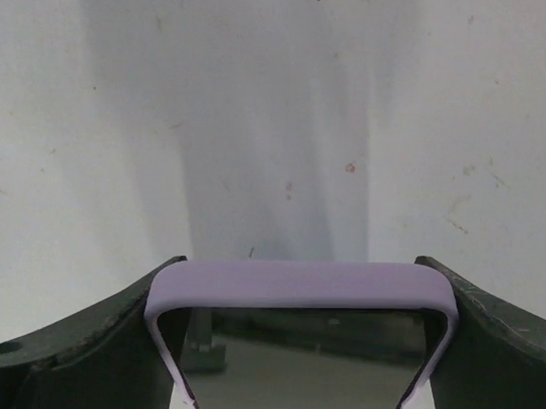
depth reading for point (x=237, y=303) = 9.6 cm
point (x=354, y=183) depth value = 18.5 cm
nearer item, point (x=118, y=181) vs point (x=141, y=370) = point (x=141, y=370)
point (x=502, y=321) camera depth = 8.3 cm
measured depth of point (x=117, y=338) = 8.8 cm
point (x=29, y=52) depth estimate = 16.9 cm
